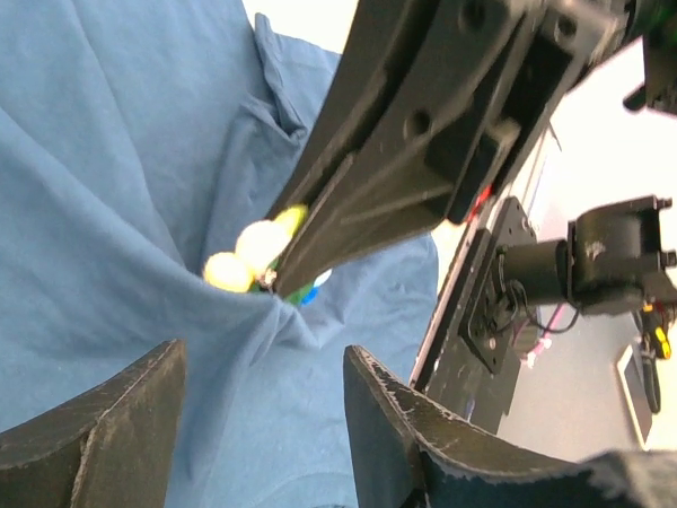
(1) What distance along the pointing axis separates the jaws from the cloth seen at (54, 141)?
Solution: About 107 mm.
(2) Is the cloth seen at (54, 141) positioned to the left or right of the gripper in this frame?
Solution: Left.
